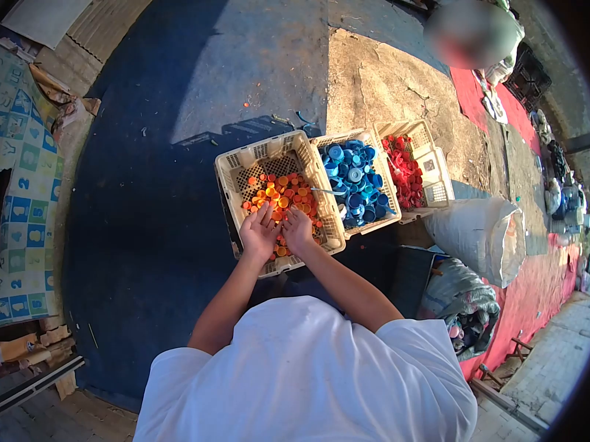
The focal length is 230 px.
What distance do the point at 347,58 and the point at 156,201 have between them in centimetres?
199.5

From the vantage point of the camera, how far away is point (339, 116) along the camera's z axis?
1.552 meters

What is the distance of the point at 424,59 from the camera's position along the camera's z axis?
6.044 ft

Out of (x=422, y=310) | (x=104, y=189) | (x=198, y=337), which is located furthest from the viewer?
(x=104, y=189)

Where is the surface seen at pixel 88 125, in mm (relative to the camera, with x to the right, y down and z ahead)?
(-1717, -836, 1172)

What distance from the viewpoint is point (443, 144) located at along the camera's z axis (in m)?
1.736

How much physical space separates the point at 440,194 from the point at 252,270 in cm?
107.4

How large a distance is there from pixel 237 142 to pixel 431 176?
1.231m

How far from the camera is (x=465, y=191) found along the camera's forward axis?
1.724 m

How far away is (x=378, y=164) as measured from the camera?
2.950ft

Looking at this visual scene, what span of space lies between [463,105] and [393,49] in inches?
40.90

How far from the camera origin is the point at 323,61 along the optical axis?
1588 millimetres

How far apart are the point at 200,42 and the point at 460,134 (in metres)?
2.697

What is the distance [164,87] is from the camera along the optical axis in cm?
135.0

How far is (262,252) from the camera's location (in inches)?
21.39

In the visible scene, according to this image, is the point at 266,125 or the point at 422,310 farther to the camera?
the point at 266,125

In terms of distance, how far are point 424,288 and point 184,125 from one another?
6.303ft

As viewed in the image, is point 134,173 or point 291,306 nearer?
point 291,306

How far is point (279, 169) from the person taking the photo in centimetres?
96.0

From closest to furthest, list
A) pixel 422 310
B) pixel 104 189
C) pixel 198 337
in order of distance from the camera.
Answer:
pixel 198 337 < pixel 422 310 < pixel 104 189

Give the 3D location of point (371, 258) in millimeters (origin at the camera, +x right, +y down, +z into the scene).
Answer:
(589, 279, 1645)

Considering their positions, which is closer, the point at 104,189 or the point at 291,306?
the point at 291,306

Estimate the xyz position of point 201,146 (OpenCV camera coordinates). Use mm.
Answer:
(-634, -524, 1410)
